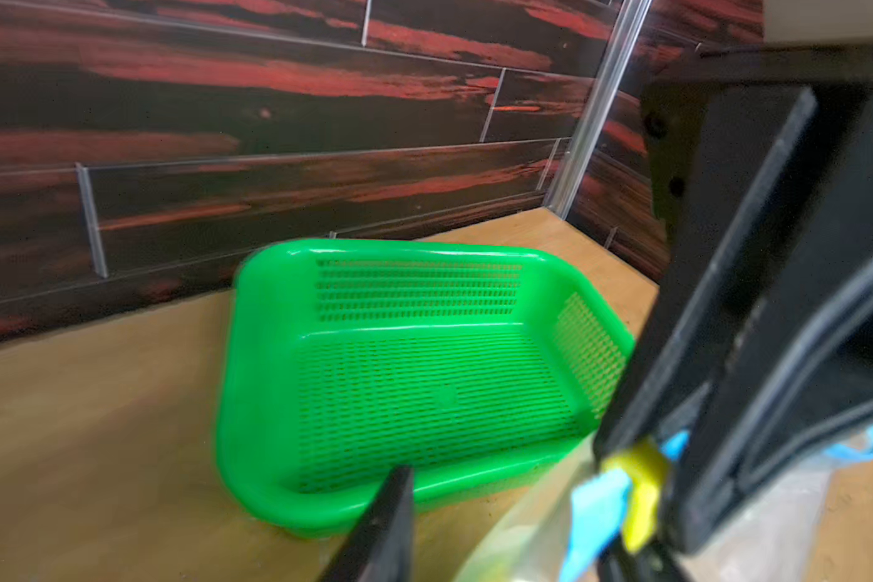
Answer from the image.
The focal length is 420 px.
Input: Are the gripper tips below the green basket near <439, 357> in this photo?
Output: yes
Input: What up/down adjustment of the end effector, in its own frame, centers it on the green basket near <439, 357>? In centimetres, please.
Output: down by 22.9 cm
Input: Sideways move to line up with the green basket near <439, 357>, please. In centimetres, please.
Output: left by 6.1 cm
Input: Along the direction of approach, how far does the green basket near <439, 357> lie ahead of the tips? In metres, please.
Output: 0.303 m
